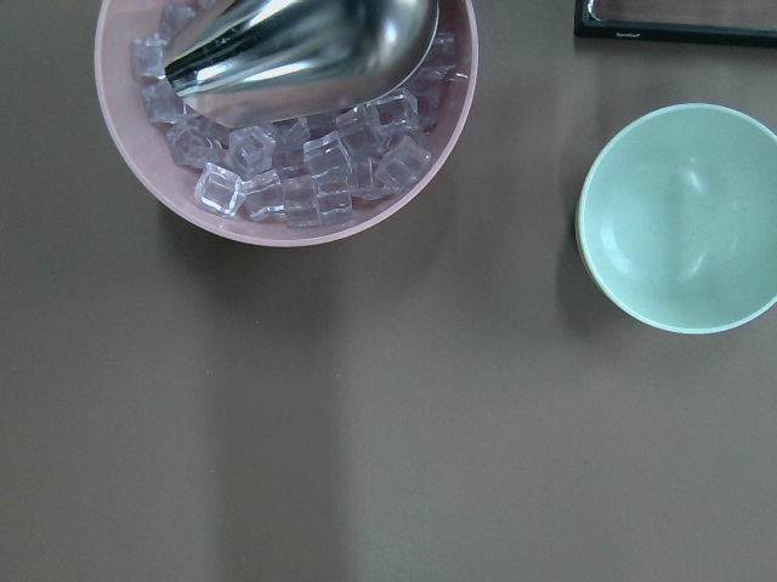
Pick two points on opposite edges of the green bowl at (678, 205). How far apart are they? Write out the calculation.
True span ≈ 13.1 cm
Opposite edges: (676, 106), (676, 331)
Span in pixels = 331 - 106 = 225 px
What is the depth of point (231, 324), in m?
0.385
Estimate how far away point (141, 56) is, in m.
0.312
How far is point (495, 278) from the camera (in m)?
0.381
